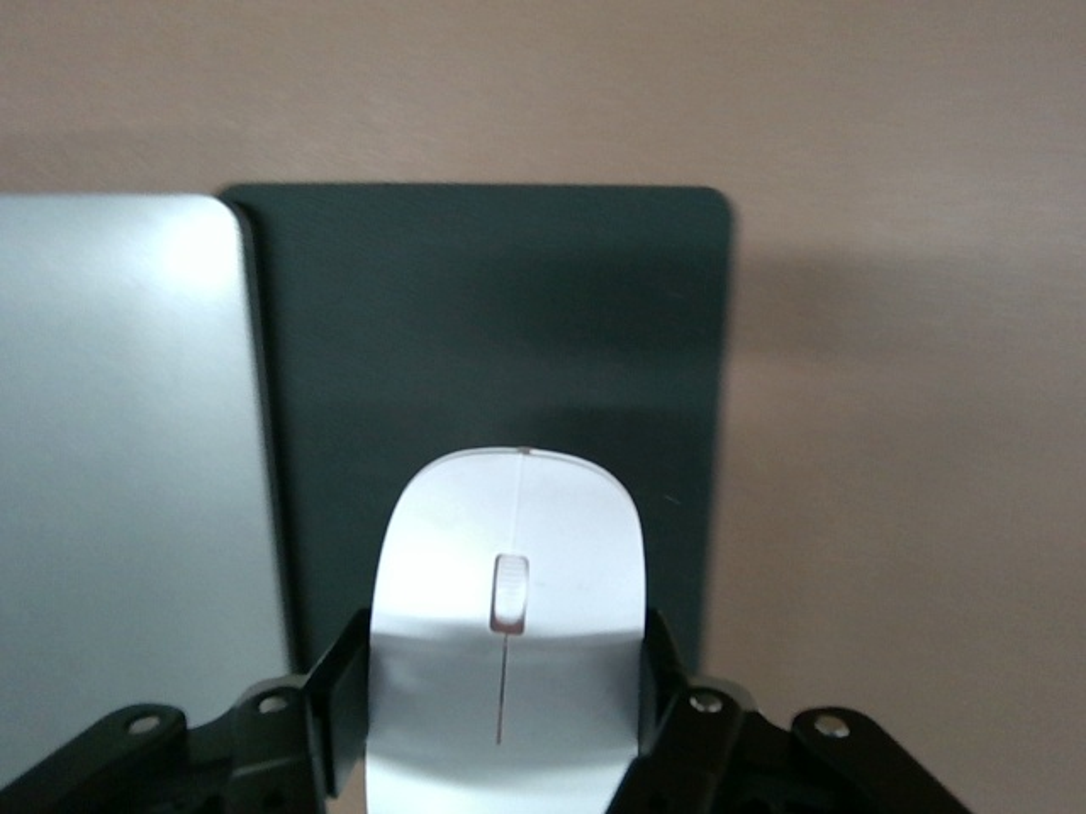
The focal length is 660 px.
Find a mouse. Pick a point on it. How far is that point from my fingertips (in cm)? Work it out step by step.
Where the fingertips would meet: pixel (507, 662), depth ~ 16.4 cm
Mouse: pixel (506, 623), depth ~ 13.0 cm
Ahead = object depth - fingertip depth = 13.0 - 16.4 = -3.4 cm
Right of the fingertips ~ 0.2 cm
Down from the fingertips ~ -2.1 cm
Total distance = sqrt(ahead**2 + right**2 + down**2) = sqrt((-3.4)**2 + 0.2**2 + (-2.1)**2) = 4.0 cm
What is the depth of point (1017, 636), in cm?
23.7
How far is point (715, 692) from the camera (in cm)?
11.8
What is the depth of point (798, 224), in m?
0.204
